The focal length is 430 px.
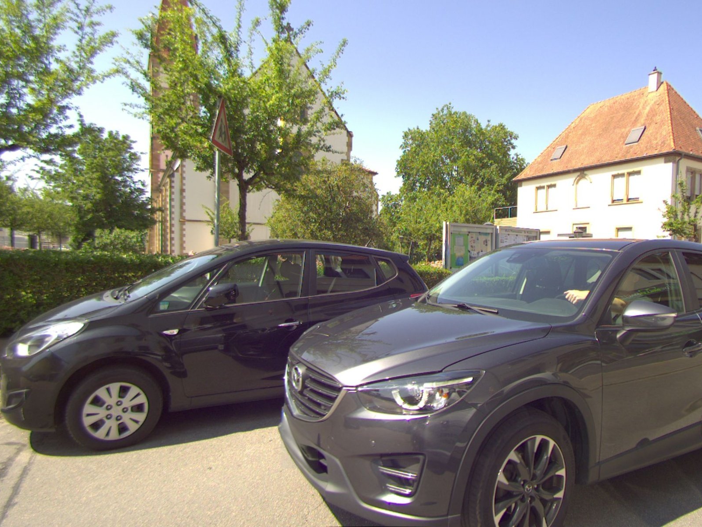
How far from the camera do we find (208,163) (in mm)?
7487

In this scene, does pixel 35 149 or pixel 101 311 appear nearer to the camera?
pixel 101 311

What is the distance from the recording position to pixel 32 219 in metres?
25.6

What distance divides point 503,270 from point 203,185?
114 ft

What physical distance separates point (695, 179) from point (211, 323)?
110ft

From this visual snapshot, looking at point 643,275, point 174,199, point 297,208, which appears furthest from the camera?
point 174,199

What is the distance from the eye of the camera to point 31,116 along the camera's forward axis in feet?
18.7

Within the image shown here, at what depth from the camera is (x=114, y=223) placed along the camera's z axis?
37812 mm

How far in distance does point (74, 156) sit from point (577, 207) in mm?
39392

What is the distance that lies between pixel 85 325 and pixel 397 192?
56.9 metres

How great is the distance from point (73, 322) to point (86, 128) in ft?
13.3

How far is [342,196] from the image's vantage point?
16713 millimetres

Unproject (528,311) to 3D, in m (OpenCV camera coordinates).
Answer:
(1.21, 0.32, 2.87)

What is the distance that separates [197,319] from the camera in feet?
11.9

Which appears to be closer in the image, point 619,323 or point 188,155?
point 619,323

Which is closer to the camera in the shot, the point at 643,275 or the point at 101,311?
the point at 643,275

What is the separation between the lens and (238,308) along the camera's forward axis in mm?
3798

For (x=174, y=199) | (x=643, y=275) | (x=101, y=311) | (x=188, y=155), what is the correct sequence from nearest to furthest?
(x=643, y=275), (x=101, y=311), (x=188, y=155), (x=174, y=199)

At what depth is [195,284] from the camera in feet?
11.9

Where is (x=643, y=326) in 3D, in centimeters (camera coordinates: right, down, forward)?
(181, 37, 255)

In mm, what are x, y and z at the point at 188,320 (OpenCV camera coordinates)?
(-1307, 444, 3577)

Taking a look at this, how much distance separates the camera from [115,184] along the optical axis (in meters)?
38.0

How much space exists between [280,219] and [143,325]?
14599 mm
